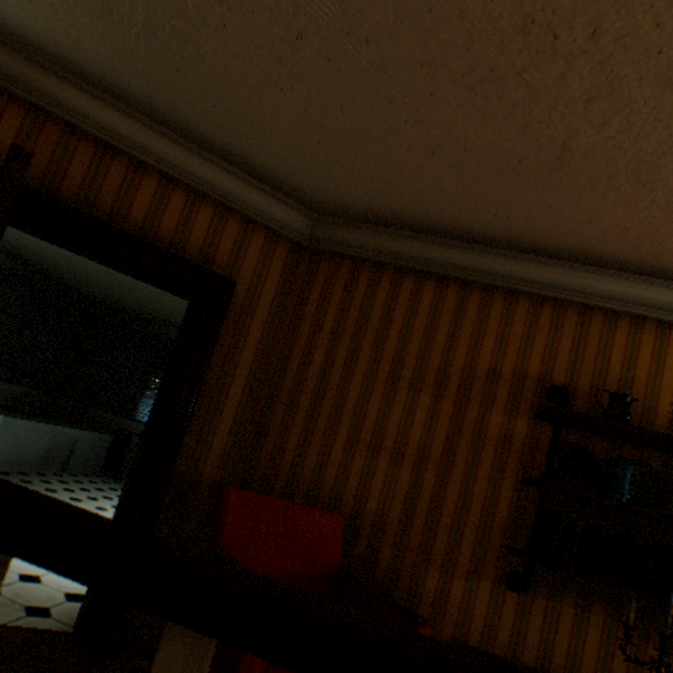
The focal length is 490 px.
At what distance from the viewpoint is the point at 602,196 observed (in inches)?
110

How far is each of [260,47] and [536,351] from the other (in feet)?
8.13

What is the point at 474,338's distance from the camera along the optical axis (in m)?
3.51

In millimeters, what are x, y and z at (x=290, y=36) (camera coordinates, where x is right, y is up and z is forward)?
(-213, 1338, 2302)

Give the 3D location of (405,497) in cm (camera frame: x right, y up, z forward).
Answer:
(45, -107, 324)

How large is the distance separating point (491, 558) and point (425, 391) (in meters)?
1.13

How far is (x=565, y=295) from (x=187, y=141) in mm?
2742

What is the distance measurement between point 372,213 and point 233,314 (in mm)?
1210

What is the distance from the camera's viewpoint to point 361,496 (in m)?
3.27

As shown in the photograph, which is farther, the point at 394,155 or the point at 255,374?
the point at 255,374

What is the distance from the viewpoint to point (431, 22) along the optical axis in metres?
2.07

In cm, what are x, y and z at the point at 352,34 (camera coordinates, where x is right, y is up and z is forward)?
(6, 128, 221)

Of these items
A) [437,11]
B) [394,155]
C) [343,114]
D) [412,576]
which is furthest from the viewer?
[412,576]

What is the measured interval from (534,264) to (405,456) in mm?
1572

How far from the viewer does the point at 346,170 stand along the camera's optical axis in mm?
3166

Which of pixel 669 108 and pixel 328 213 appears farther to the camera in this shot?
pixel 328 213

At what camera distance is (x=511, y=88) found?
2.28m

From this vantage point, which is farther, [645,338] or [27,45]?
[645,338]

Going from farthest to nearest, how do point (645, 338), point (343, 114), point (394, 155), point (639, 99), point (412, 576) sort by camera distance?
1. point (645, 338)
2. point (412, 576)
3. point (394, 155)
4. point (343, 114)
5. point (639, 99)

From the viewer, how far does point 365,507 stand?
3.25m

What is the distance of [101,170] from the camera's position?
310cm

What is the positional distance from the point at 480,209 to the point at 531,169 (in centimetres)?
48

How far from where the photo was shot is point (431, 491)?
10.6 ft
